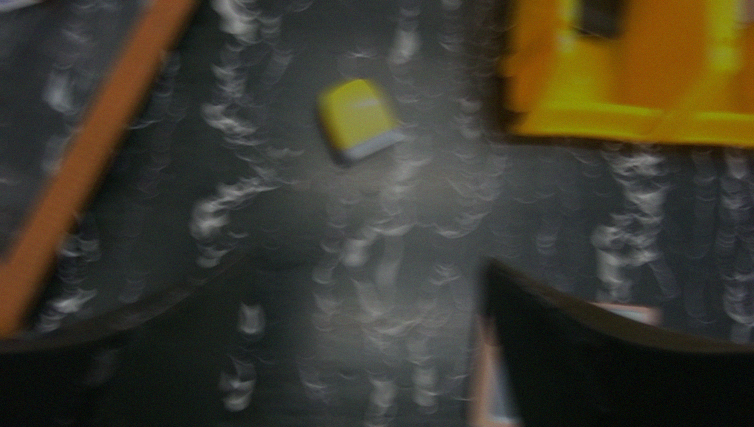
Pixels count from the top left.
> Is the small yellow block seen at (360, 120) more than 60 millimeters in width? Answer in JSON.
{"result": false}
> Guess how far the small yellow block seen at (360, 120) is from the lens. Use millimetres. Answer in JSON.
{"result_mm": 267}
